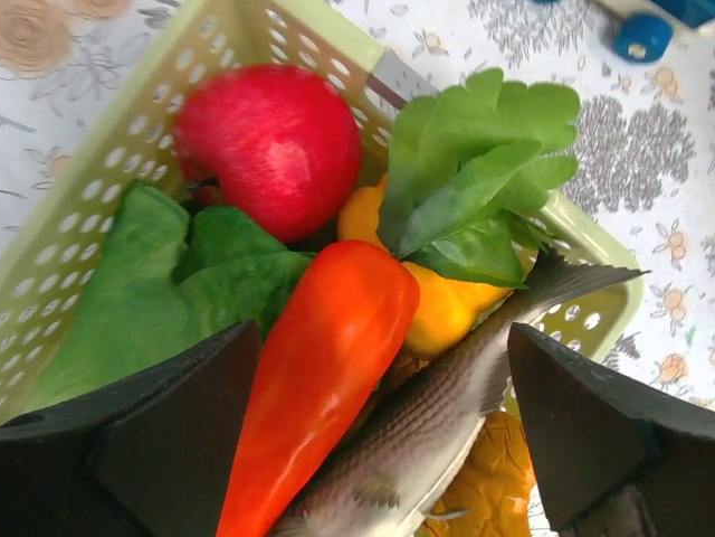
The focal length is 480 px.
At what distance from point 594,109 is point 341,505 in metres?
0.245

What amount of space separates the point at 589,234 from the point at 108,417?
0.175 m

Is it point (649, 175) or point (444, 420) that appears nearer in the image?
point (444, 420)

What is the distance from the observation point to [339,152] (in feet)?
0.623

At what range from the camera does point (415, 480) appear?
166mm

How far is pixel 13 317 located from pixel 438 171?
16.8 centimetres

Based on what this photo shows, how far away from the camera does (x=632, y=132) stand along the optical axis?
269 mm

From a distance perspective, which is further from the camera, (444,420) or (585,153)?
(585,153)

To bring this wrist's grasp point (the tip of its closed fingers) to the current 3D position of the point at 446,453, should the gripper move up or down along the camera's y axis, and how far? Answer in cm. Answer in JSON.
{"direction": "down", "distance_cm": 4.6}

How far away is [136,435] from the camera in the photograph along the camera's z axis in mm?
81

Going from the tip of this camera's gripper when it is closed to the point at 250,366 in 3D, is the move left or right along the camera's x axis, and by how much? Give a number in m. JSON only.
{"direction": "left", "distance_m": 0.039}

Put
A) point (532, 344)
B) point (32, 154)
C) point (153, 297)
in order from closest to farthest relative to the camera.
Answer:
point (532, 344) → point (153, 297) → point (32, 154)

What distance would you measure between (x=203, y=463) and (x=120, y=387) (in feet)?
0.091

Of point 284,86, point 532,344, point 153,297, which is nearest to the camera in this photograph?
point 532,344

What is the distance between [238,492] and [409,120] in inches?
5.61

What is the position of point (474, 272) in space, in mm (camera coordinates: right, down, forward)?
(47, 2, 191)

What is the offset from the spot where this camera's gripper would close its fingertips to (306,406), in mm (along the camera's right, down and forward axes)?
(-24, 26, 14)

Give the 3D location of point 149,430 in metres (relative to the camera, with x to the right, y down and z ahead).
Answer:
(-0.036, 0.028, 0.085)

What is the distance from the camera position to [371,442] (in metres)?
0.185

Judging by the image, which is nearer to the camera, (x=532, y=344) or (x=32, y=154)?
(x=532, y=344)

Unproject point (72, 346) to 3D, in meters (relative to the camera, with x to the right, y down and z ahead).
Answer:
(-0.099, 0.027, 0.172)

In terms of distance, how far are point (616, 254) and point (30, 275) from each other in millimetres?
224

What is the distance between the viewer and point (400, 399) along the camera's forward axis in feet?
0.651

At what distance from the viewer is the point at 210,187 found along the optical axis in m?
0.196

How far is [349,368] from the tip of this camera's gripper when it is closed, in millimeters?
23

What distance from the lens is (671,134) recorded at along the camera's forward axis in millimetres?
272

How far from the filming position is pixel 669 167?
0.897 ft
